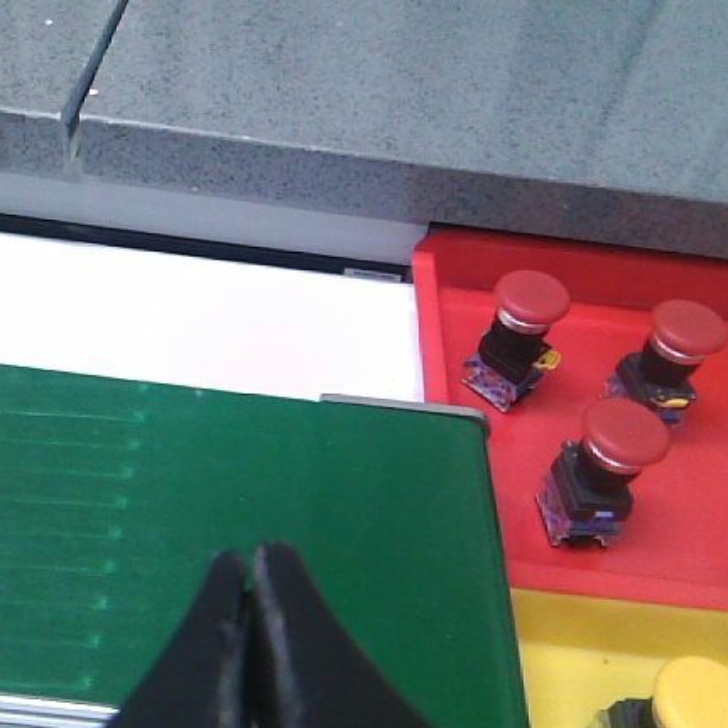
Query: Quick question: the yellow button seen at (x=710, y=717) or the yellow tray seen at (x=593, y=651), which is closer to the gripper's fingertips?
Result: the yellow button
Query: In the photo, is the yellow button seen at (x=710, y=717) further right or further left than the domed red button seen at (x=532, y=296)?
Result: right
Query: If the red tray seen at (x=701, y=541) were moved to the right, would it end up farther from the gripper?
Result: yes
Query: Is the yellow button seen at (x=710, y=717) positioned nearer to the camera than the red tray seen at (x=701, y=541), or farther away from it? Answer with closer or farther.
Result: closer
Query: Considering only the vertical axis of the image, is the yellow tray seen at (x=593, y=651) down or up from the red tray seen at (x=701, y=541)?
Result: down
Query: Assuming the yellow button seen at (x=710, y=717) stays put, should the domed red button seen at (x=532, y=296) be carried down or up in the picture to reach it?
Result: down
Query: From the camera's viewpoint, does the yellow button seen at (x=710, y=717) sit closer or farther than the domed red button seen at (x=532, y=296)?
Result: closer
